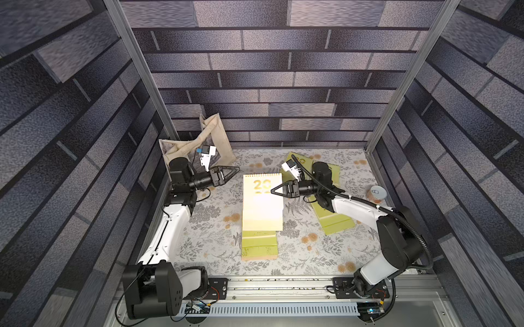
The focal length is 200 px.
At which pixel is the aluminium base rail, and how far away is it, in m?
(242, 290), 0.769 m
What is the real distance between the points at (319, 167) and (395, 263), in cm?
33.6
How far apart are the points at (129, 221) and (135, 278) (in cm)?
51.8
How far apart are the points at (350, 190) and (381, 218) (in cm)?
57.0
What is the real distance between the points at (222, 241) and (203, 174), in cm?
37.0
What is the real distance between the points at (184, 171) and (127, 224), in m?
0.43
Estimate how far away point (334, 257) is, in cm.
83.3
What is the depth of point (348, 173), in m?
1.11
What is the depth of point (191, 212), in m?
0.59
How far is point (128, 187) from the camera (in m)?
0.81
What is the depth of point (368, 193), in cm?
100.3
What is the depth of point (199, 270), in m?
0.66
